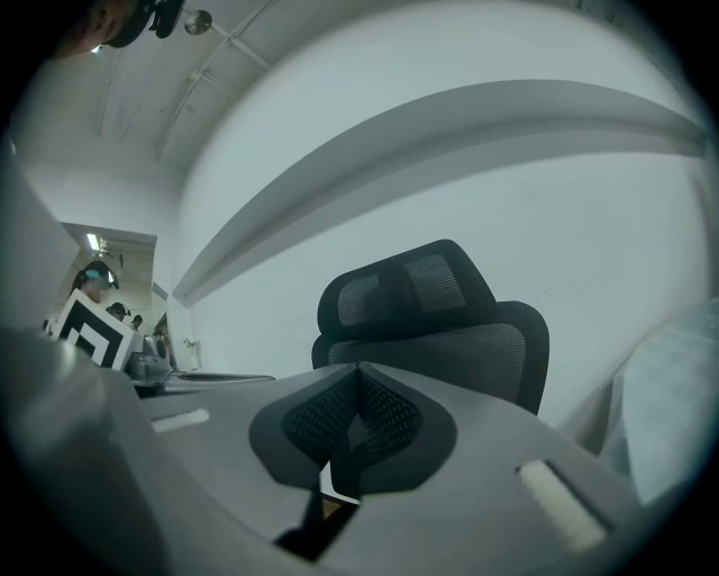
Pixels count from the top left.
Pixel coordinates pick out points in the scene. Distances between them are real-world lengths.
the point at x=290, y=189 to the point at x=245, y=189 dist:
18.7 cm.
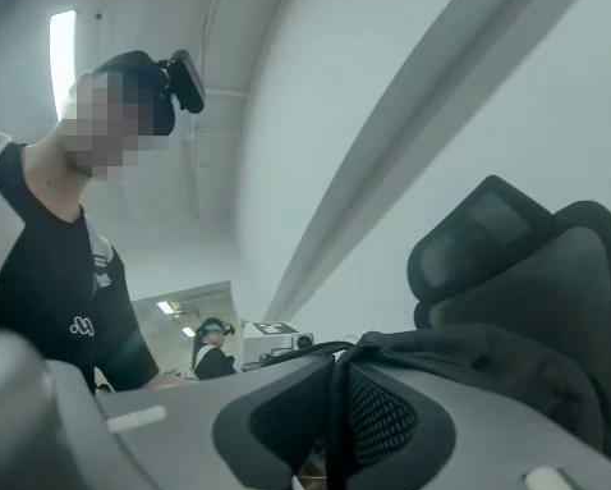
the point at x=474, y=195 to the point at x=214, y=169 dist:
228.8 cm.
